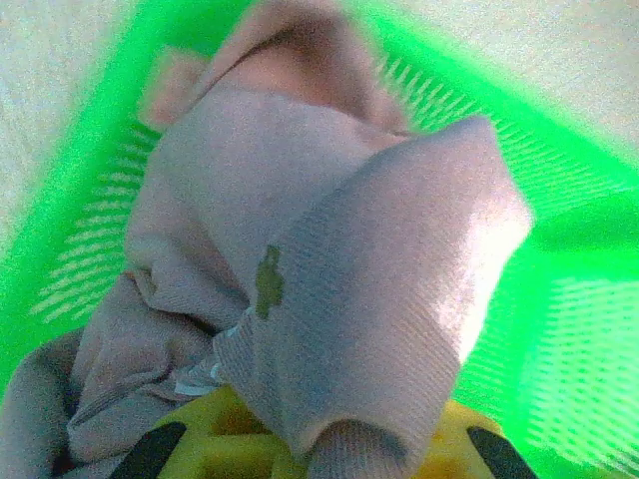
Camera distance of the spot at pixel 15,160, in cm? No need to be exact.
Its depth is about 23 centimeters.

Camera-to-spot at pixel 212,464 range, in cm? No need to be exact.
About 6 centimeters from the camera.

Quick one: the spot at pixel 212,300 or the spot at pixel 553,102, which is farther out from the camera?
The spot at pixel 553,102 is deeper.

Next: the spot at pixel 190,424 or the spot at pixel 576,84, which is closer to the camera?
the spot at pixel 190,424

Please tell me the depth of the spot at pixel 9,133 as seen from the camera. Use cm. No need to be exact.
I'd say 23 centimeters.

